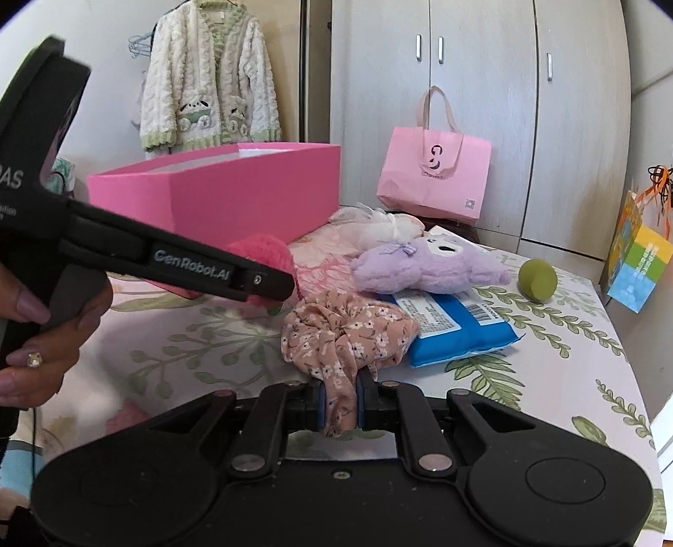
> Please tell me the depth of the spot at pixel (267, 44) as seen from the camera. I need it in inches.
43.4
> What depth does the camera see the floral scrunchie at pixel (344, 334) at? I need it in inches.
5.3
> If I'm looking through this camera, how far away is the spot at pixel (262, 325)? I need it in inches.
8.8
